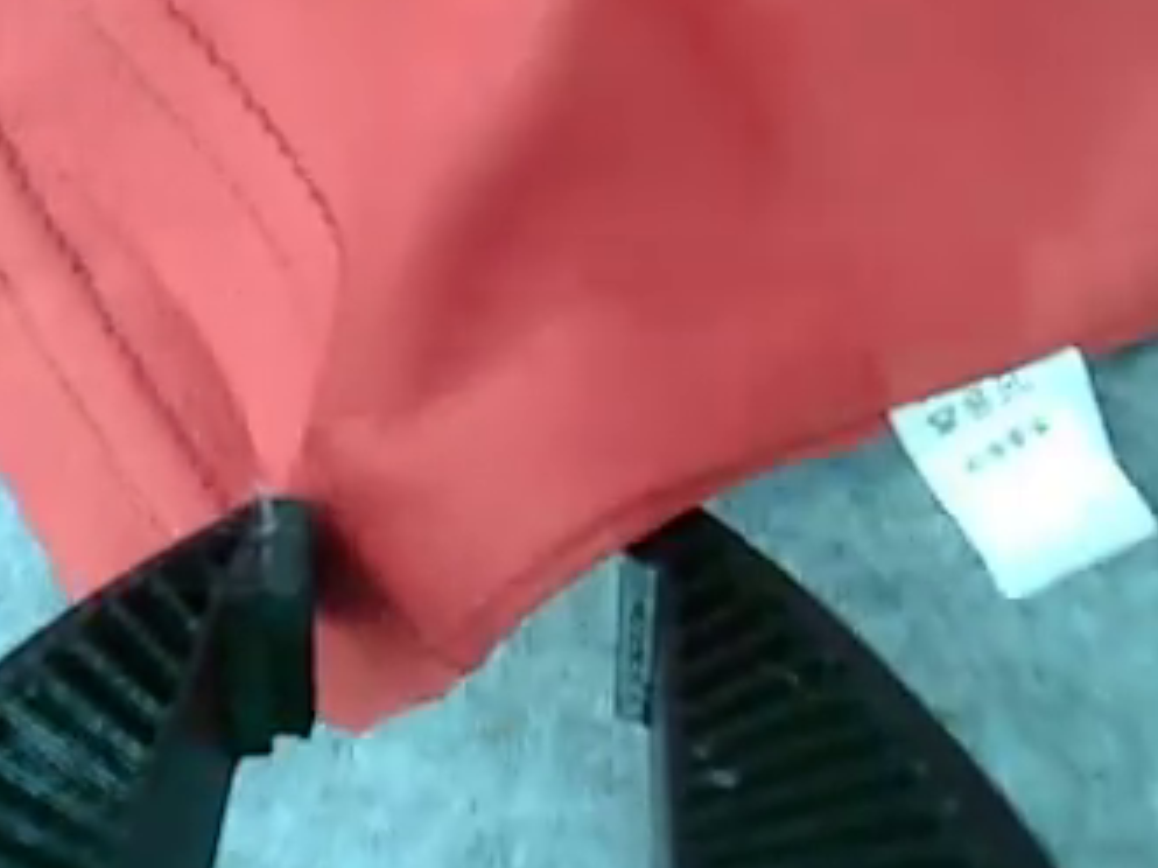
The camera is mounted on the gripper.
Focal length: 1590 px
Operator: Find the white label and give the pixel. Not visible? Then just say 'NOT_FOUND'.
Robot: 1023,463
